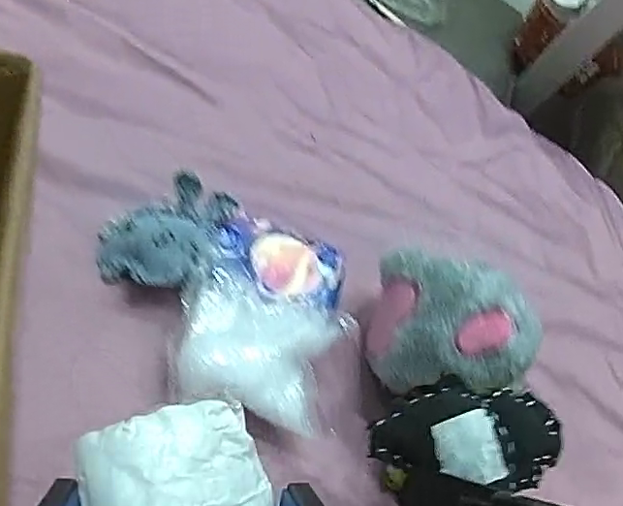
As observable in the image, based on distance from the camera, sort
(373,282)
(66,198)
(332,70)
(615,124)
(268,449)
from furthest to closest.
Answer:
(615,124) → (332,70) → (373,282) → (66,198) → (268,449)

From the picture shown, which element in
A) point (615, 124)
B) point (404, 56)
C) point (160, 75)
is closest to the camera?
point (160, 75)

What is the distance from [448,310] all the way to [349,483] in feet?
0.29

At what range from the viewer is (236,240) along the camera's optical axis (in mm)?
356

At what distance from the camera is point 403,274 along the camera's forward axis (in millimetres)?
333

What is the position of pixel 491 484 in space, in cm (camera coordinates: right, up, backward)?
(5.4, -6.5, -19.9)

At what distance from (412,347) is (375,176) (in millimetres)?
203

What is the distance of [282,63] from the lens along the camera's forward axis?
1.772 ft

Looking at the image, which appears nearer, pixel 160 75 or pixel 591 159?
pixel 160 75

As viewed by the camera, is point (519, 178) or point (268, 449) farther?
point (519, 178)

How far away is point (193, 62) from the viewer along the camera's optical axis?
0.48 metres

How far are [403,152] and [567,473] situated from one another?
259 mm

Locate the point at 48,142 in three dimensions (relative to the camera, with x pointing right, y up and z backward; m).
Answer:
(-0.137, 0.060, -0.361)

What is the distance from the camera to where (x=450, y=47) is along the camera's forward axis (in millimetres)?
833

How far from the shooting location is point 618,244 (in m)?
0.62

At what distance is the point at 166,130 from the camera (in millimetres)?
421

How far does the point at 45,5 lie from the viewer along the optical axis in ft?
1.49

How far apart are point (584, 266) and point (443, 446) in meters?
0.41

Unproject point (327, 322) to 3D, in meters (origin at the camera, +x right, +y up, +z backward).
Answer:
(0.008, -0.031, -0.325)

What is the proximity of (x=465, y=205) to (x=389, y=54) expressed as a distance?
183 millimetres

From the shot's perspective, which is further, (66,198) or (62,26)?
(62,26)

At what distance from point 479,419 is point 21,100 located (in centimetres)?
21.5

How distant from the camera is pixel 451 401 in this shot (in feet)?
0.70
